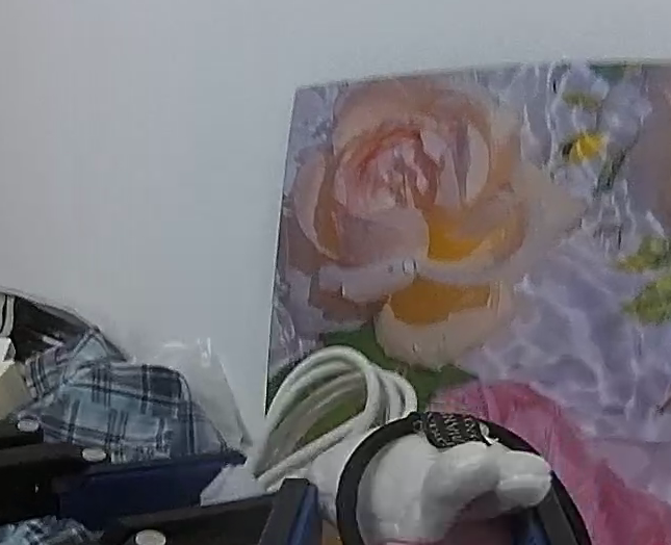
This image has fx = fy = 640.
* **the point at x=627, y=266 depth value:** 295 mm
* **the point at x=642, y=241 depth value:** 291 mm
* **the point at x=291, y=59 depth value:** 455 mm
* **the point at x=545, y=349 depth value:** 320 mm
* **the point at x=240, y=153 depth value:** 498 mm
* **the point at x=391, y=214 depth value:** 385 mm
